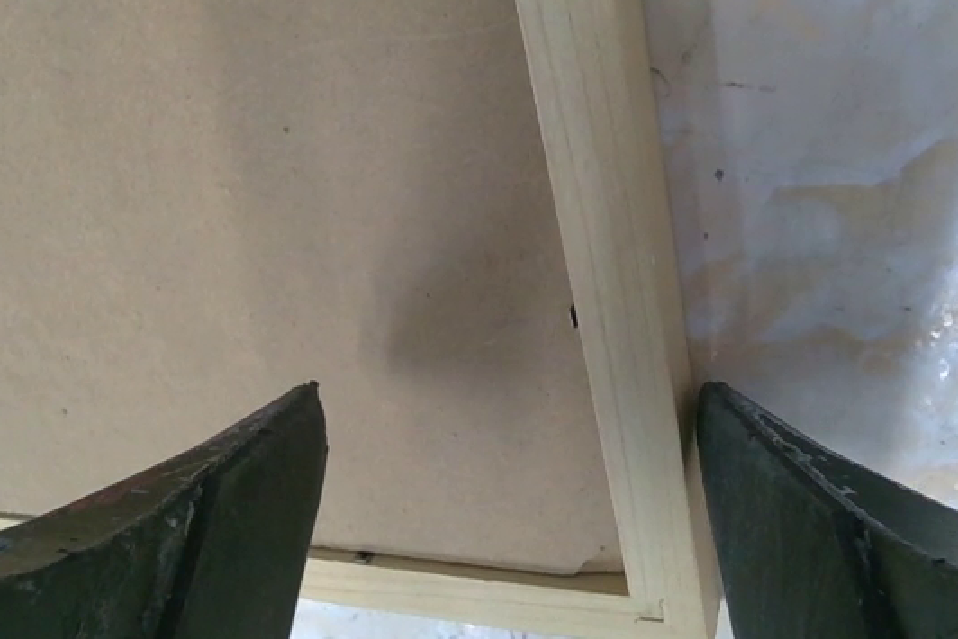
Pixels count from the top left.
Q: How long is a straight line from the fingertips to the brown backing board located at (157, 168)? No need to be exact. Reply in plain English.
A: I estimate 0.09 metres.
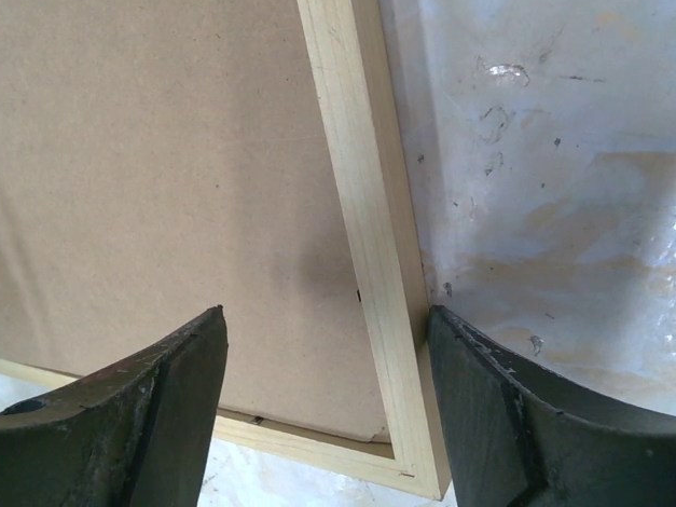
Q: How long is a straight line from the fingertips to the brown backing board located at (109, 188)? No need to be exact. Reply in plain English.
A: I estimate 0.12 metres.
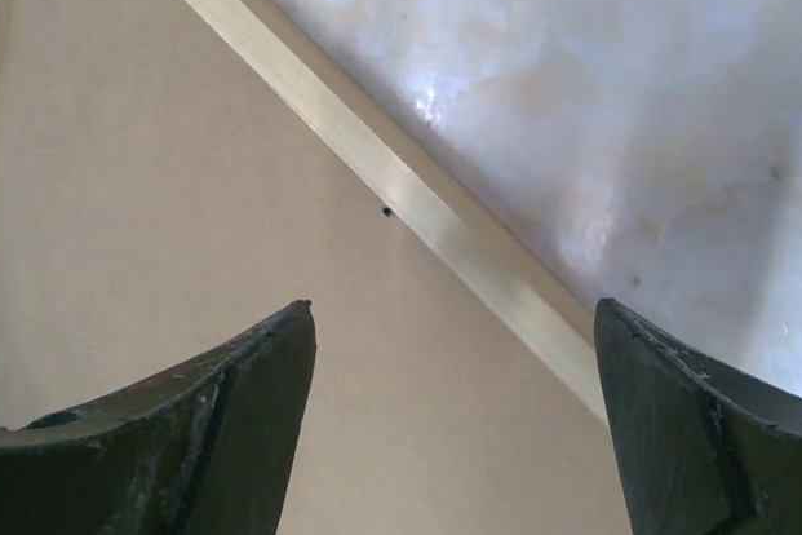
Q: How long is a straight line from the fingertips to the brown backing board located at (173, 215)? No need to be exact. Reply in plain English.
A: I estimate 0.15 metres.
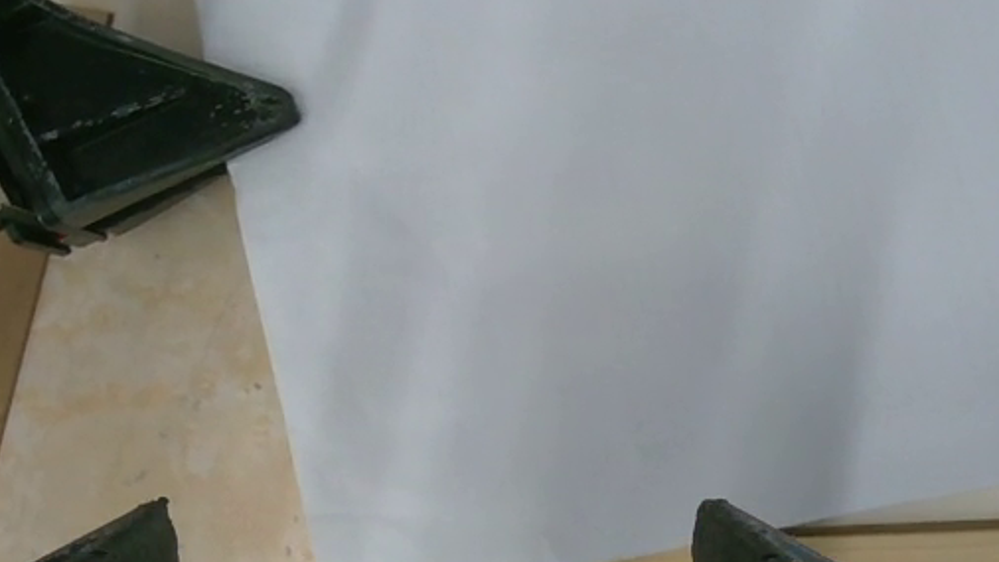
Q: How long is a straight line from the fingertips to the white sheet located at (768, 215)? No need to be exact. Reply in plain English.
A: I estimate 0.15 metres.
